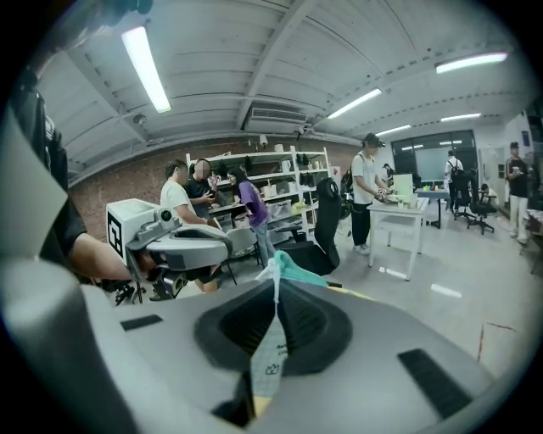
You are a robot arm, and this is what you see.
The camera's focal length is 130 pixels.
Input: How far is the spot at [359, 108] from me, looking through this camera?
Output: ~2477 millimetres
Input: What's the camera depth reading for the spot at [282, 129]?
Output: ~2849 millimetres
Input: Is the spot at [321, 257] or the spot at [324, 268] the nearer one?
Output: The spot at [324, 268]
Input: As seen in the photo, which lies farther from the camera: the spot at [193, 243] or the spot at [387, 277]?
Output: The spot at [387, 277]
